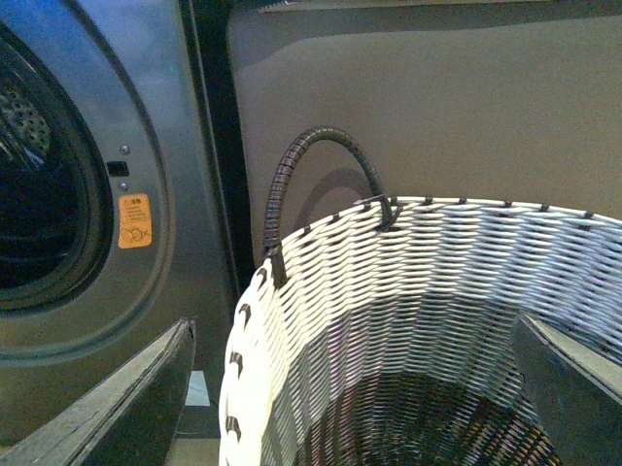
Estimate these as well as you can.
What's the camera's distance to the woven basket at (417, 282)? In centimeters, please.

About 40.8 cm from the camera.

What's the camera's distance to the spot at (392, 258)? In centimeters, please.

About 38.6 cm from the camera.

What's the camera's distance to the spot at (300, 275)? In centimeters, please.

About 31.8 cm from the camera.

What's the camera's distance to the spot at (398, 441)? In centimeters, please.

About 45.7 cm from the camera.

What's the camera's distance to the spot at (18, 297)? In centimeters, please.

About 46.2 cm from the camera.

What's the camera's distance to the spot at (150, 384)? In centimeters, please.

About 7.6 cm from the camera.

